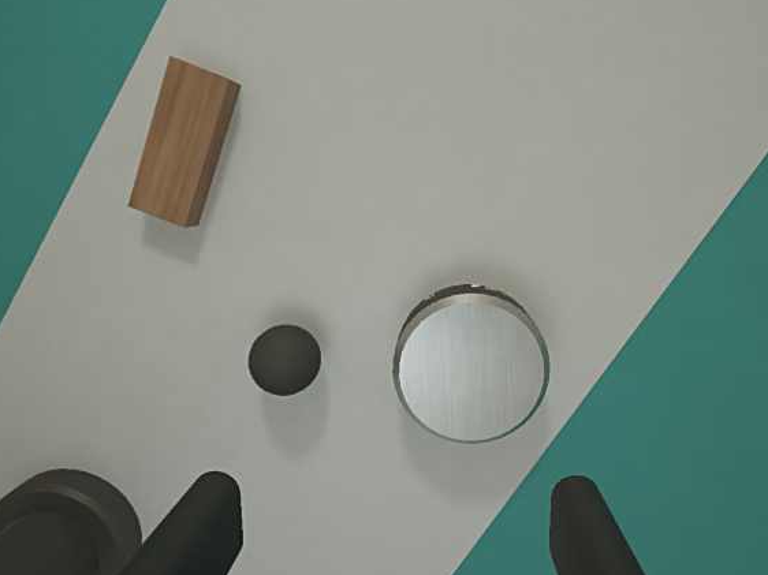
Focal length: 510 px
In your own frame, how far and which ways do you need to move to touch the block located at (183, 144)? 12.5 centimetres left, then 10.4 centimetres up, then 16.5 centimetres forward.
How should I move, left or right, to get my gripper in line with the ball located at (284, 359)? Left.
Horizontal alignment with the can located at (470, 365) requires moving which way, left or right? Right.
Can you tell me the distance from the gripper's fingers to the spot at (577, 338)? 20.5 centimetres.
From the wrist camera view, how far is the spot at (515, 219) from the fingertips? 20.1 centimetres.
